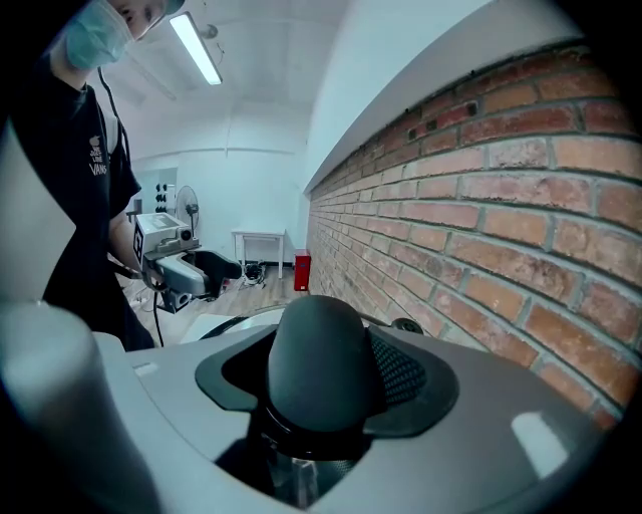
1. How far does the camera sit from the spot at pixel (257, 193)? Roughly is fine.
About 2.4 m from the camera.
2. The spot at pixel (450, 191) vs the spot at pixel (285, 140), which is nearer the lens?
Looks like the spot at pixel (450, 191).
3. Please tell me the depth of the spot at pixel (395, 311) as seen from the camera. Roughly is fine.
Depth: 0.4 m.
4. Please estimate how far the spot at pixel (297, 115) lies from the spot at pixel (450, 191). Roughly is fine.
Somewhere around 3.2 m.
5. Is the separation between the spot at pixel (200, 168) and the camera under 5 m? True or false?
true
6. What distance is the spot at pixel (291, 279) from the camera at? Roughly is fine.
I'd say 2.5 m.
